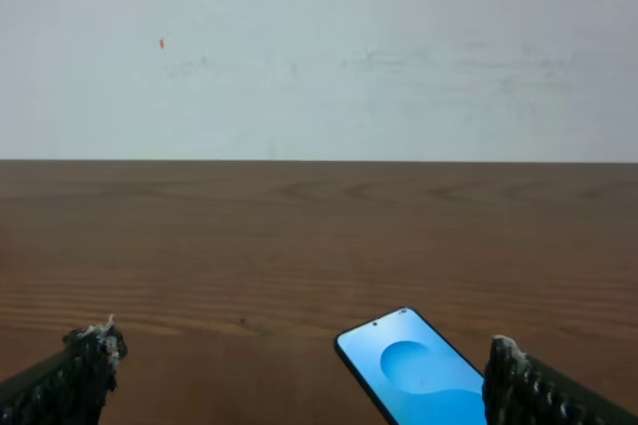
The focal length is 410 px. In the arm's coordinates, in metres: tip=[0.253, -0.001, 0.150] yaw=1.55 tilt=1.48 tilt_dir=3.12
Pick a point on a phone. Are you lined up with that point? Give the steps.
Phone: at (418, 378)
Where the gripper would land if it went straight down: below the image
Gap right in the image: about 0.078 m
Gap up in the image: about 0.119 m
Image right, in the arm's axes = (cos(yaw), sin(yaw)) = (cos(1.55), sin(1.55)) = (0.021, 1.000)
Image up, in the arm's axes = (-sin(yaw), cos(yaw)) = (-1.000, 0.021)
Move = gap right * image right + gap up * image up = 0.078 * (0.021, 1.000) + 0.119 * (-1.000, 0.021) = (-0.117, 0.080) m
New position = tip + move = (0.253, -0.001) + (-0.117, 0.080) = (0.136, 0.079) m
Distance to move = sqrt((-0.117)^2 + 0.080^2) = 0.142 m
Lined up (within 0.02 m)? 0.142 >= 0.02, so no
